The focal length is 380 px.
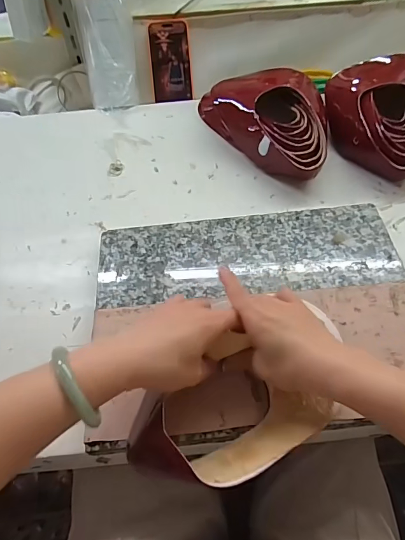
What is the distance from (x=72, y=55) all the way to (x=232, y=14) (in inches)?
12.80

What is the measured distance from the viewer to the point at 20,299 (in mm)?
490

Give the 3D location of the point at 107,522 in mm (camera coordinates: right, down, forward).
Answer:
(-107, 283, 423)

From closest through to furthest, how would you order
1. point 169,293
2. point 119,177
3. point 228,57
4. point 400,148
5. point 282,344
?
point 282,344 → point 169,293 → point 400,148 → point 119,177 → point 228,57

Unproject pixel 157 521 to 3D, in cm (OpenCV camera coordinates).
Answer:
(-5.1, 28.6, 42.8)

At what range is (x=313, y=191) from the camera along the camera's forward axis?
1.887 feet

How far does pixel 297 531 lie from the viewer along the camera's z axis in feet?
1.401

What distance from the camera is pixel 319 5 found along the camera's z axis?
72.2 cm

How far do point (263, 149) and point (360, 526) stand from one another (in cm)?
49.1

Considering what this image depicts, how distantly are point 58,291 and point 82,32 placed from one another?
498mm

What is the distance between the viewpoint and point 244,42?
2.540 ft

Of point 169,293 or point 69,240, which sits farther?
point 69,240

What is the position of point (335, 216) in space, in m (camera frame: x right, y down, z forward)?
(0.182, -0.073, 0.515)

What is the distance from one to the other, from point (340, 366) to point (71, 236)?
41.1 cm

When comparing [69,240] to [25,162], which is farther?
[25,162]

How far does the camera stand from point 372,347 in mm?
407

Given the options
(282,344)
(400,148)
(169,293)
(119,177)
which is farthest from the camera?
(119,177)

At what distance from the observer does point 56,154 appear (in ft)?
2.163

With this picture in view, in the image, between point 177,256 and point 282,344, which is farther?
point 177,256

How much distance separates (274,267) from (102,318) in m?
0.217

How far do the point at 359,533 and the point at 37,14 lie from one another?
0.919 meters

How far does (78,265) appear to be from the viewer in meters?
0.523

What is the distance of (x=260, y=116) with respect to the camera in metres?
0.576
